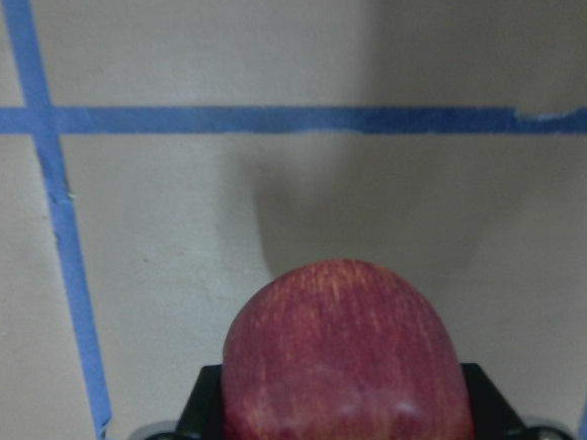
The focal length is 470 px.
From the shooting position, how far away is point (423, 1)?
15.8 centimetres

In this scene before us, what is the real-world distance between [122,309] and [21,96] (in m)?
0.10

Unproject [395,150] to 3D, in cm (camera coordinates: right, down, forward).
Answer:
(3.9, -2.7, 17.9)

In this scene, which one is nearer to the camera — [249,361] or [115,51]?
[249,361]

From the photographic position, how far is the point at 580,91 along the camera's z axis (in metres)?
0.17

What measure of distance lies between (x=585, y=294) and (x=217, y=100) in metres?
0.18

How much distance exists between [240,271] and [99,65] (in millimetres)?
96

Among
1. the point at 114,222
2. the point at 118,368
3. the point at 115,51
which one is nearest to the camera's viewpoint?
the point at 115,51

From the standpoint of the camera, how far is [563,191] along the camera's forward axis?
0.18 meters

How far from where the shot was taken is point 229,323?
0.693 feet

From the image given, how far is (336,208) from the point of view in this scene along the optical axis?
0.19m

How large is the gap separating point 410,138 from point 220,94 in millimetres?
73

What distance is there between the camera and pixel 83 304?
0.684ft

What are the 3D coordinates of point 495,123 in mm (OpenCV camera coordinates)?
(76, -36, 174)

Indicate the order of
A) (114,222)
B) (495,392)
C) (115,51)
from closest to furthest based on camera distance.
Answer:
(495,392) → (115,51) → (114,222)

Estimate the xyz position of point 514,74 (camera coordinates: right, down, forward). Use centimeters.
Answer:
(8.0, -5.3, 16.7)

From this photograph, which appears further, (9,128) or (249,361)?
(9,128)

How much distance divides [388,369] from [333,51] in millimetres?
108

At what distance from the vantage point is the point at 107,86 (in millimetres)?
172

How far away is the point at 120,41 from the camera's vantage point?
6.52 inches

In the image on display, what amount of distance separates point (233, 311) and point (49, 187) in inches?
3.56

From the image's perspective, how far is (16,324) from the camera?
213 mm
